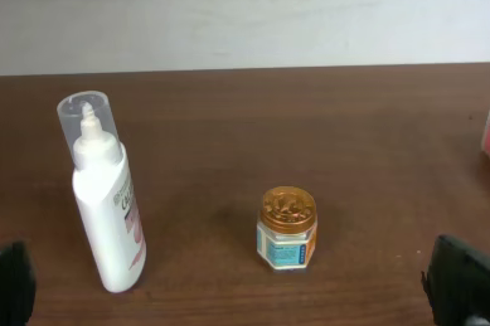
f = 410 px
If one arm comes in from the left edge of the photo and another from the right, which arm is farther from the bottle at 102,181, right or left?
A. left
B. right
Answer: B.
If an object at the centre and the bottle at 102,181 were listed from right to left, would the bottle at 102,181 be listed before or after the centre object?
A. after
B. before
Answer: A.
